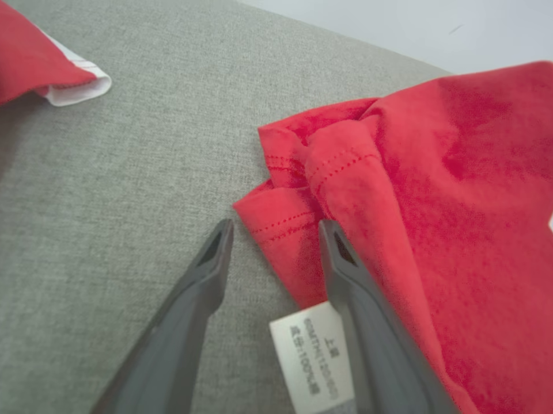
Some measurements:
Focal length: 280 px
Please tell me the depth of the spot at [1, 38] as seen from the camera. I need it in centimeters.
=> Somewhere near 9.2 centimeters.
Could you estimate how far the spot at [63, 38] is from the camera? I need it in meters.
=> It's about 0.137 meters away.
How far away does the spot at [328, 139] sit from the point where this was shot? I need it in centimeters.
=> Somewhere near 11.0 centimeters.
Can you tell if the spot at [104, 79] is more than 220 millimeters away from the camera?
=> nope
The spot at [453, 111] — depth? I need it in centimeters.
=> About 13.0 centimeters.
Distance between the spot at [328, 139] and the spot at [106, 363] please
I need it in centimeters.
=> My estimate is 10.3 centimeters.
